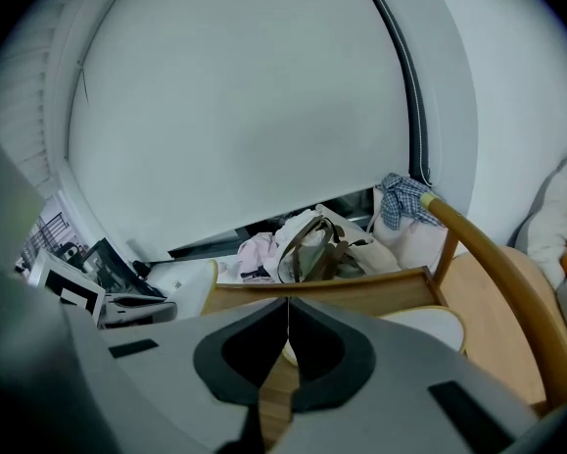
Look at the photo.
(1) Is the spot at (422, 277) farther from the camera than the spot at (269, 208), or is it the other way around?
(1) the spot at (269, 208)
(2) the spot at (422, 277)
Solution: (1) the spot at (269, 208)
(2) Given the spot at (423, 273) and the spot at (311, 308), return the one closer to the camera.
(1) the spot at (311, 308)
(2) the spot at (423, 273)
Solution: (1) the spot at (311, 308)
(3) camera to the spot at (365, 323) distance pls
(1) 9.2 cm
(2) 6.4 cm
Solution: (2) 6.4 cm
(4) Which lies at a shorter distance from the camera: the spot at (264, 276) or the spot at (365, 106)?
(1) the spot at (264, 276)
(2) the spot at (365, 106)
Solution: (2) the spot at (365, 106)
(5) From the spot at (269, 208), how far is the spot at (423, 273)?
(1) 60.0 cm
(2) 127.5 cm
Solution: (1) 60.0 cm
